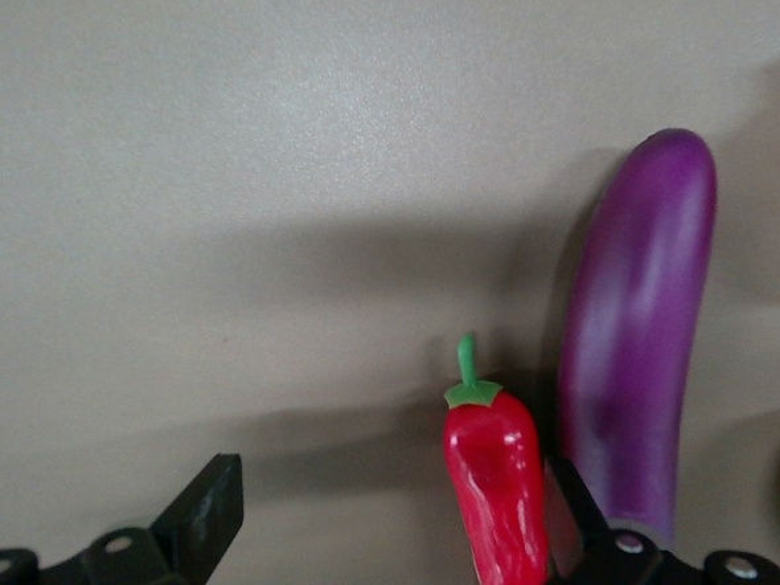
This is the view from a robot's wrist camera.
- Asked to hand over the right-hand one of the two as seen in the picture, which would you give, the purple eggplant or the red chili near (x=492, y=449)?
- the purple eggplant
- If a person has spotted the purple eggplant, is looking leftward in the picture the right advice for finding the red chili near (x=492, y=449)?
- yes
